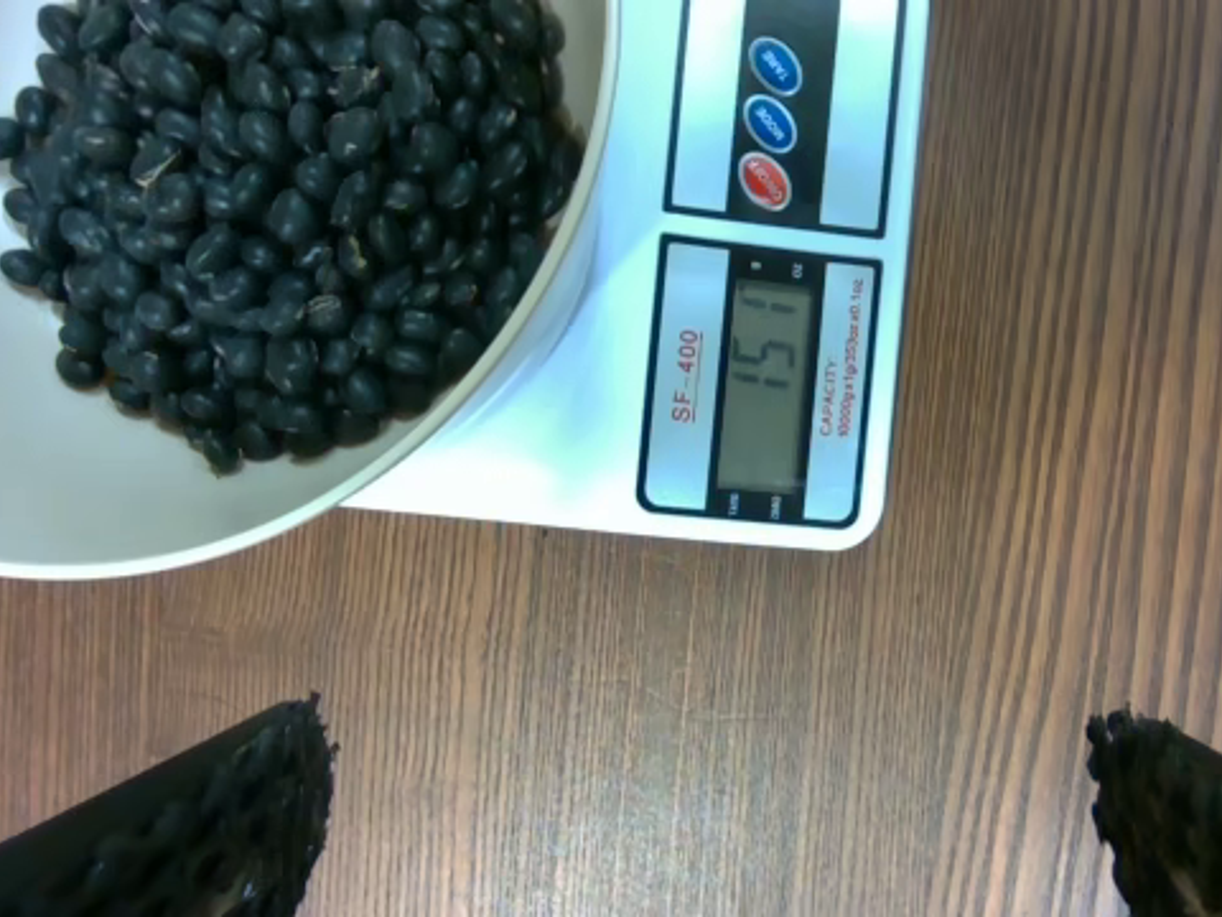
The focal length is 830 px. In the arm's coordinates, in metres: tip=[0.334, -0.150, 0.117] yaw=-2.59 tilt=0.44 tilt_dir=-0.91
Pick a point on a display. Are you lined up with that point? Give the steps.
Display: at (762, 431)
Spot straight below the gripper: (755, 581)
Error right in the image ≈ 0.002 m
Error up in the image ≈ 0.040 m
Image right, in the arm's axes = (cos(yaw), sin(yaw)) = (cos(-2.59), sin(-2.59)) = (-0.852, -0.524)
Image up, in the arm's axes = (-sin(yaw), cos(yaw)) = (0.524, -0.852)
Move = error right × image right + error up × image up = 0.002 × (-0.852, -0.524) + 0.040 × (0.524, -0.852) = (0.019, -0.035) m
Goal = tip + move = (0.334, -0.150) + (0.019, -0.035) = (0.353, -0.185) m
Distance to move = √(0.019² + (-0.035)²) = 0.040 m
Lined up (within 0.02 m)? 0.040 ≥ 0.02, so no
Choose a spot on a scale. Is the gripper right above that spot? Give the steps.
Scale: at (693, 429)
Spot straight below the gripper: (755, 581)
Error right in the image ≈ -0.015 m
Error up in the image ≈ 0.041 m
Image right, in the arm's axes = (cos(yaw), sin(yaw)) = (cos(-2.59), sin(-2.59)) = (-0.852, -0.524)
Image up, in the arm's axes = (-sin(yaw), cos(yaw)) = (0.524, -0.852)
Move = error right × image right + error up × image up = -0.015 × (-0.852, -0.524) + 0.041 × (0.524, -0.852) = (0.034, -0.027) m
Goal = tip + move = (0.334, -0.150) + (0.034, -0.027) = (0.368, -0.177) m
Distance to move = √(0.034² + (-0.027)²) = 0.043 m
Lined up (within 0.02 m)? 0.043 ≥ 0.02, so no
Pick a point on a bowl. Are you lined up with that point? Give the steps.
Bowl: at (64, 495)
Spot straight below the gripper: (755, 581)
Error right in the image ≈ -0.124 m
Error up in the image ≈ 0.025 m
Image right, in the arm's axes = (cos(yaw), sin(yaw)) = (cos(-2.59), sin(-2.59)) = (-0.852, -0.524)
Image up, in the arm's axes = (-sin(yaw), cos(yaw)) = (0.524, -0.852)
Move = error right × image right + error up × image up = -0.124 × (-0.852, -0.524) + 0.025 × (0.524, -0.852) = (0.119, 0.044) m
Goal = tip + move = (0.334, -0.150) + (0.119, 0.044) = (0.453, -0.106) m
Distance to move = √(0.119² + 0.044²) = 0.127 m
Lined up (within 0.02 m)? 0.127 ≥ 0.02, so no
